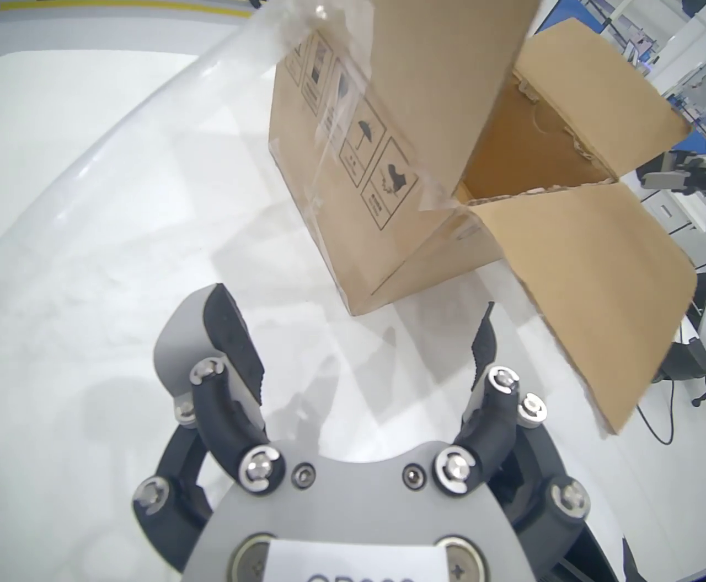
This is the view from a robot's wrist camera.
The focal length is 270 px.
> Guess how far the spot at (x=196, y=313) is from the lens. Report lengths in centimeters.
8.9
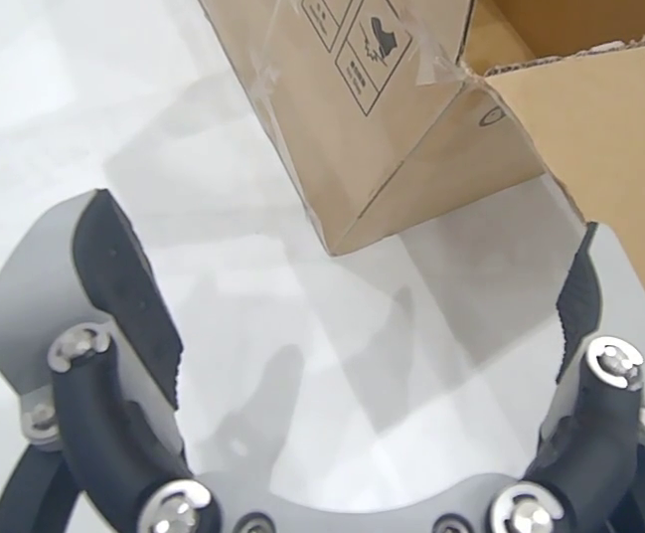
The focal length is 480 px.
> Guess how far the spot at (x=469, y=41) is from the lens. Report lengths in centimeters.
40.8
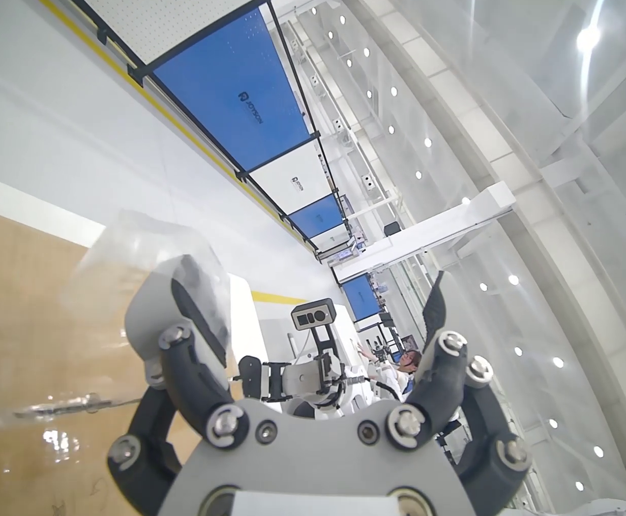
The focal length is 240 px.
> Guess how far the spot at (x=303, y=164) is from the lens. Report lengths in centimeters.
328.4
